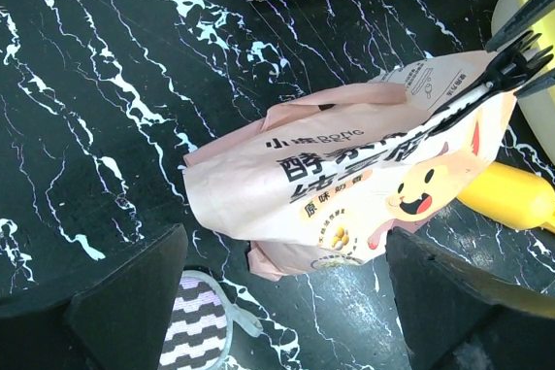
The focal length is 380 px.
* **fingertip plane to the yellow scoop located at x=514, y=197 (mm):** 154
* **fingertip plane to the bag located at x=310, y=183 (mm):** 49
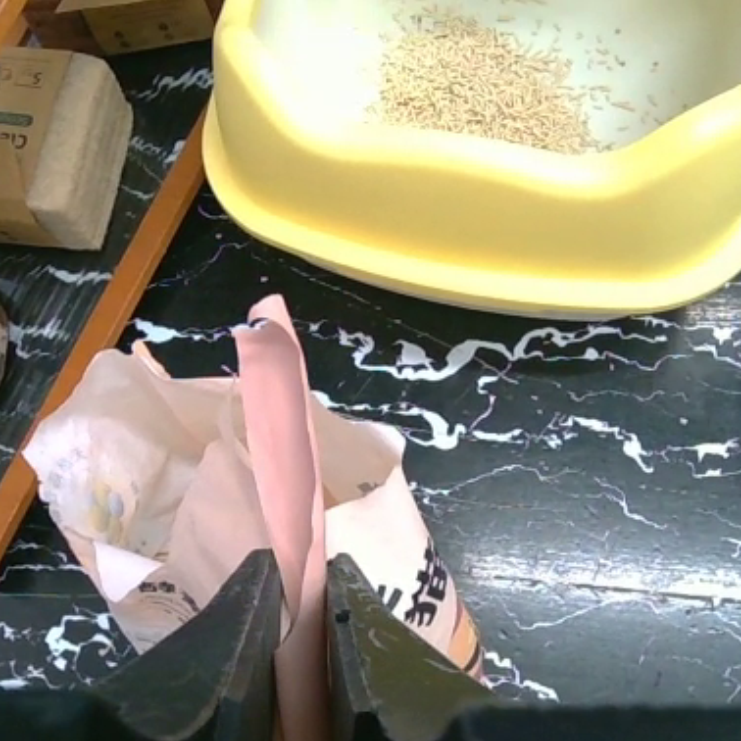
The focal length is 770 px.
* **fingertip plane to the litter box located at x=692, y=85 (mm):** 370
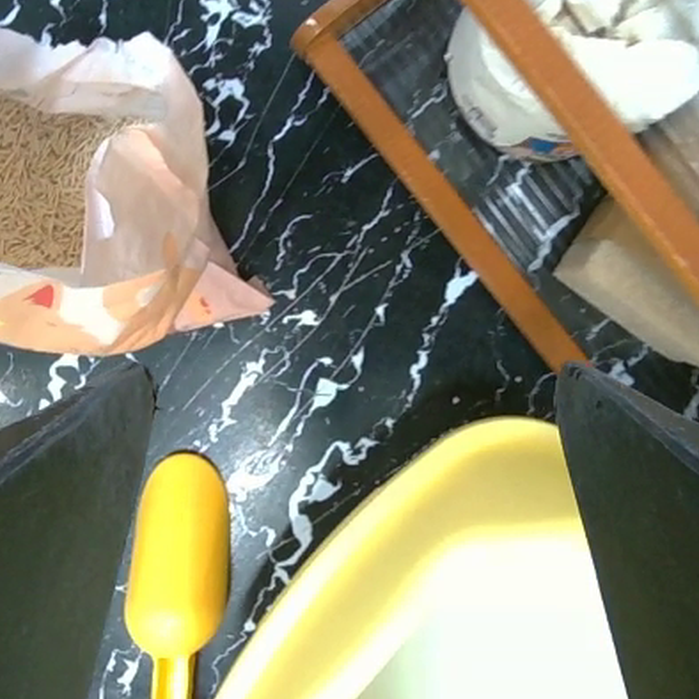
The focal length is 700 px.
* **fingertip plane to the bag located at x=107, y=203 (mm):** 88
